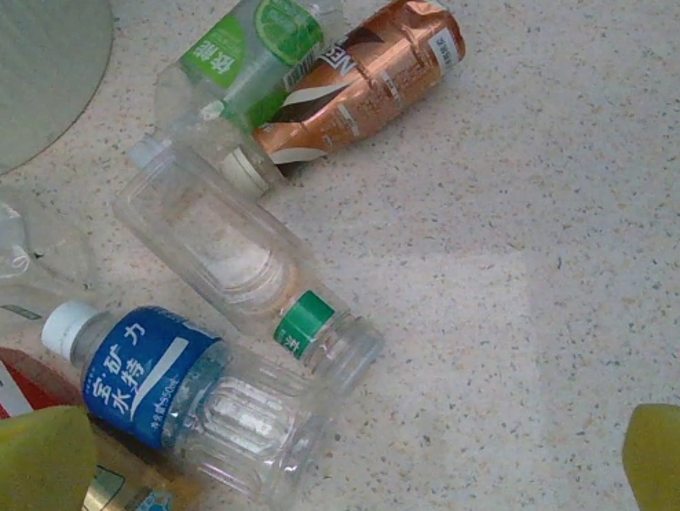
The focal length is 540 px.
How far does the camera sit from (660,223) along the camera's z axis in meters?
0.330

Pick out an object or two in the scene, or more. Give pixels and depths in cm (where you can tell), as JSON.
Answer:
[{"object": "green-labelled bottle", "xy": [252, 42], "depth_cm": 31.5}, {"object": "green neck band", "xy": [304, 324]}, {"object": "copper bottle", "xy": [368, 83], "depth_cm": 30.7}, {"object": "white-capped water bottle", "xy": [168, 380]}]

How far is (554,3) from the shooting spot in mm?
377

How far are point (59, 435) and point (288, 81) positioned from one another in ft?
0.911

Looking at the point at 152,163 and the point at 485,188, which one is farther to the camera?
the point at 485,188

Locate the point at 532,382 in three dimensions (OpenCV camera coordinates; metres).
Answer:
(0.110, 0.073, 0.310)

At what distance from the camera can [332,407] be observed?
28.0cm

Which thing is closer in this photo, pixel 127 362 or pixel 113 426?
pixel 127 362

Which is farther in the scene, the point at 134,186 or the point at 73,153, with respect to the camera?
the point at 73,153

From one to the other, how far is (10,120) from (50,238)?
0.098 m

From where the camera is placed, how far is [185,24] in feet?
1.274

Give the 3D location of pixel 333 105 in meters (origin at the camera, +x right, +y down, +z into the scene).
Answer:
(-0.003, -0.087, 0.310)

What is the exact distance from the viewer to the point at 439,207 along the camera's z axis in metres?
0.341

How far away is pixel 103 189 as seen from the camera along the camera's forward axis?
0.357 m

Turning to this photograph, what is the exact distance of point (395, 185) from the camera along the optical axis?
34.7 centimetres

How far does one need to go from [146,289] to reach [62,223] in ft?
0.203

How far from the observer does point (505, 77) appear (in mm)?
363

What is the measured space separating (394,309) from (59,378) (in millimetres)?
196
